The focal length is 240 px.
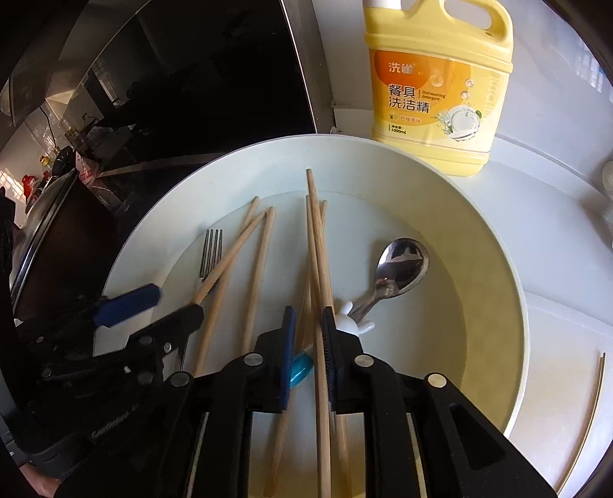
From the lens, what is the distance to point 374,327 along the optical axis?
0.484 feet

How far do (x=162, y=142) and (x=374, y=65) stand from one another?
1.256 feet

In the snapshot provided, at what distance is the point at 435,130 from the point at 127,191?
1.883ft

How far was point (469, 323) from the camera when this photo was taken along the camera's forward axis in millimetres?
129

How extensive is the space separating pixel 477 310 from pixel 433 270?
0.154ft

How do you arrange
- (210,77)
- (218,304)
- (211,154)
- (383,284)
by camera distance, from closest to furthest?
(383,284) < (218,304) < (210,77) < (211,154)

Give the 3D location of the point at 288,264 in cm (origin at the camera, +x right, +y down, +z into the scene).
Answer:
(-1.5, 0.2, 18.2)

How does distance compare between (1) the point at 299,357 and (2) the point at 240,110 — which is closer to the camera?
(1) the point at 299,357

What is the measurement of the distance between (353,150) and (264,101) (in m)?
0.143

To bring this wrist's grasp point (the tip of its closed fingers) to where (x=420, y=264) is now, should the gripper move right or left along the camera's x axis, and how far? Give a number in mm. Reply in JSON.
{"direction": "right", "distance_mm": 73}

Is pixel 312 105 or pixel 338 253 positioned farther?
pixel 312 105

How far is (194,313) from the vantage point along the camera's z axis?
0.126m

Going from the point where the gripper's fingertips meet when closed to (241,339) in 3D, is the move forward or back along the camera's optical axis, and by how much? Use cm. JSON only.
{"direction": "forward", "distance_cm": 3.0}

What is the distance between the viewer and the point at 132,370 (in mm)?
75

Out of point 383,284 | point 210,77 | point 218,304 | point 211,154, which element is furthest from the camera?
point 211,154

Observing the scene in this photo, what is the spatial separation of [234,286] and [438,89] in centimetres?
24.3

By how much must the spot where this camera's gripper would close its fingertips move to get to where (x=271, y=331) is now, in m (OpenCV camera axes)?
(-0.017, -0.006, -0.032)

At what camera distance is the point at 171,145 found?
0.339 meters

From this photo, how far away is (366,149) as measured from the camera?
157mm

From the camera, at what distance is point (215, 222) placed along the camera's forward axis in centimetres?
22.2

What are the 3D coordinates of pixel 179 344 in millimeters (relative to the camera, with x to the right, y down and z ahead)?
(-72, 46, 111)

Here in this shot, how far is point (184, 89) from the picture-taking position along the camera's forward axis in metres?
0.222

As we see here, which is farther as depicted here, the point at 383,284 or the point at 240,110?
the point at 240,110

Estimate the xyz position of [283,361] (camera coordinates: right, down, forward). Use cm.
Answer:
(-0.9, 3.6, 8.0)

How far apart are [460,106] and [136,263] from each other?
32.3 cm

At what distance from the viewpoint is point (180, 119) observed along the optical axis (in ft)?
0.907

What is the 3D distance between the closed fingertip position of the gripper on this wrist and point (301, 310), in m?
0.033
